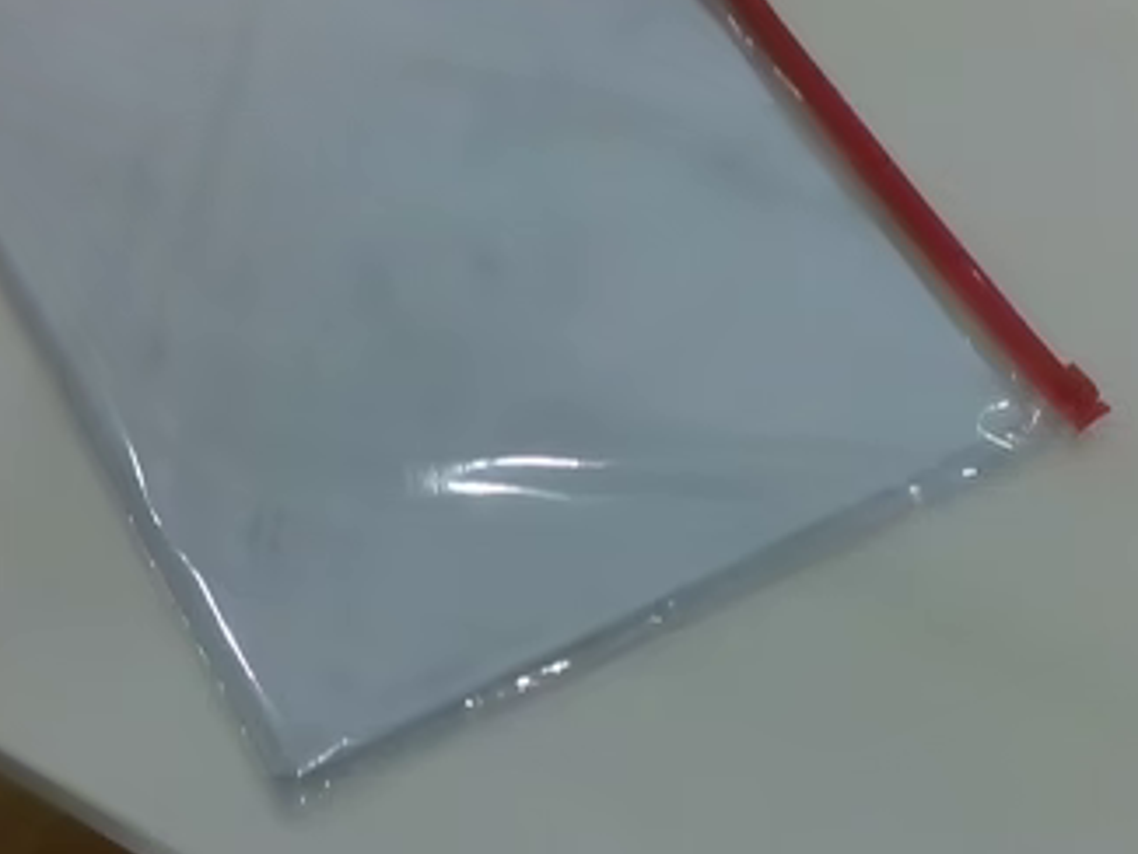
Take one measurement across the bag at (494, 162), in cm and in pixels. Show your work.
Physical span: about 23.1 cm
Endpoints: (69, 395), (772, 10)
Span in the image = sqrt((772 - 69)^2 + (395 - 10)^2) = 802 px
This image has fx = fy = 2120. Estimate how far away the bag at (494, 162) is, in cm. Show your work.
Depth = focal length * physical span / span in the image = 2120 * 23.1 / 802 = 61.1 cm
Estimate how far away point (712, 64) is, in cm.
61.3
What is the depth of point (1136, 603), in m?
0.530
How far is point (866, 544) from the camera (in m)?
0.537
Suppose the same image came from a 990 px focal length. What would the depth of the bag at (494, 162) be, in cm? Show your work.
Depth = focal length * physical span / span in the image = 990 * 23.1 / 802 = 28.5 cm
